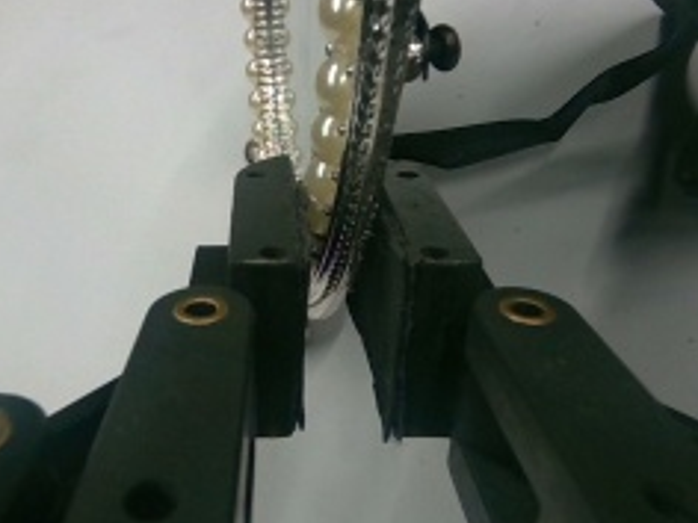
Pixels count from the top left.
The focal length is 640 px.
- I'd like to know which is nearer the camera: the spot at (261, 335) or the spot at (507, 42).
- The spot at (261, 335)
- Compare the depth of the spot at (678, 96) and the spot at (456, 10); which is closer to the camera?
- The spot at (678, 96)
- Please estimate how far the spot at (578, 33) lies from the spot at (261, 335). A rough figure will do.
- 15 cm
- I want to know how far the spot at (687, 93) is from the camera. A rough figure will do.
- 17 cm
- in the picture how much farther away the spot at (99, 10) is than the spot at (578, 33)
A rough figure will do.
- 10 cm
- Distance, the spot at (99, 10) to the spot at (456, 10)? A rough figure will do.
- 17 cm
